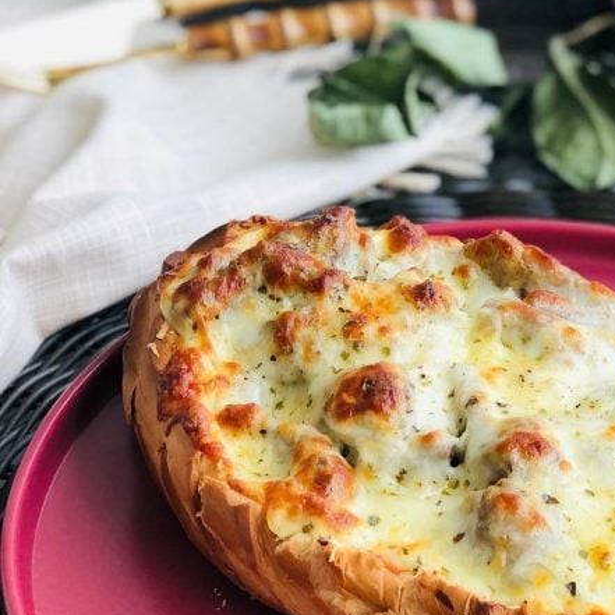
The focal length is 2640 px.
<question>What's the cutlery handle at pixel (320, 24)'s width?</question>
<answer>0.014 m, roughly.</answer>
<question>how long the cutlery handle at pixel (320, 24) in real life</question>
<answer>That's around 0.116 m.</answer>
<question>Give me the depth of the cutlery handle at pixel (320, 24).</question>
<answer>The cutlery handle at pixel (320, 24) sits about 1.040 m away.</answer>
